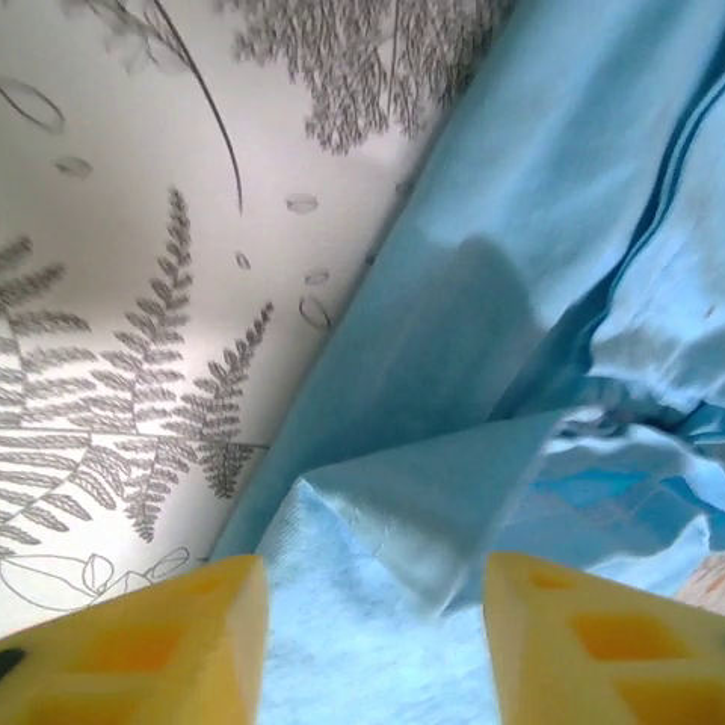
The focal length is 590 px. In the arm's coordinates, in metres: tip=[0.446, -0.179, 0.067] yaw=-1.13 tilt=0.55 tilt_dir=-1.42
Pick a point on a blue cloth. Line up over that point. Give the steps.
Blue cloth: pixel (598, 295)
Where the gripper would land: (308, 482)
Error right in the image ≈ 0.087 m
Error up in the image ≈ 0.010 m
Image right, in the arm's axes = (cos(yaw), sin(yaw)) = (cos(-1.13), sin(-1.13)) = (0.427, -0.904)
Image up, in the arm's axes = (-sin(yaw), cos(yaw)) = (0.904, 0.427)
Move = error right × image right + error up × image up = 0.087 × (0.427, -0.904) + 0.010 × (0.904, 0.427) = (0.046, -0.074) m
Target = tip + move = (0.446, -0.179) + (0.046, -0.074) = (0.492, -0.253) m
Length of the move = √(0.046² + (-0.074)²) = 0.087 m
Lined up to begin with (within 0.02 m)? 0.087 ≥ 0.02, so no
